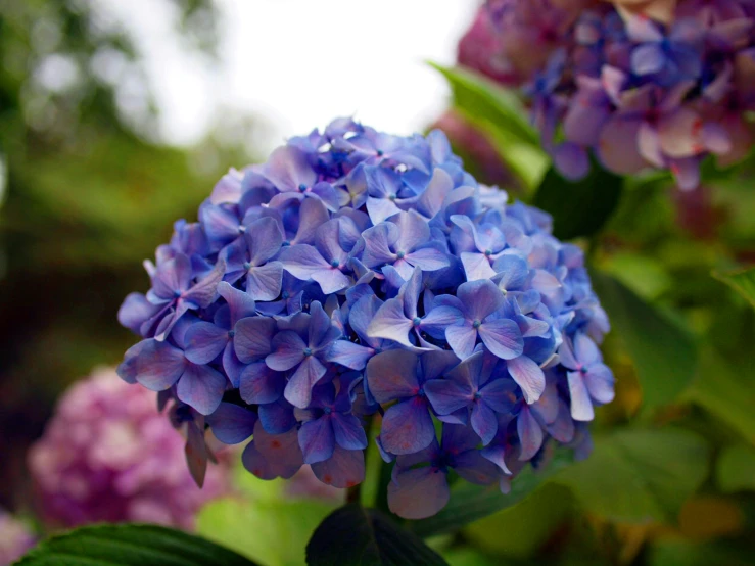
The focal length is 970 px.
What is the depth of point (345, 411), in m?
0.306
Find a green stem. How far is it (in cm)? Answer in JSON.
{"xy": [358, 488], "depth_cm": 37.6}
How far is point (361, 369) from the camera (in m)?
0.303
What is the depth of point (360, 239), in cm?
32.0
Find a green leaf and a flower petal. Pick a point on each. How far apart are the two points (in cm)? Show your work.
Green leaf: at (484, 499), depth ~ 39.5 cm
Flower petal: at (155, 364), depth ~ 32.5 cm
Offset across the image ~ 13.2 cm
Depth offset = 39.5 - 32.5 = 7.0 cm
Straight-line distance = sqrt(offset across the image**2 + depth offset**2) = sqrt(13.2**2 + 7.0**2) = 14.9 cm
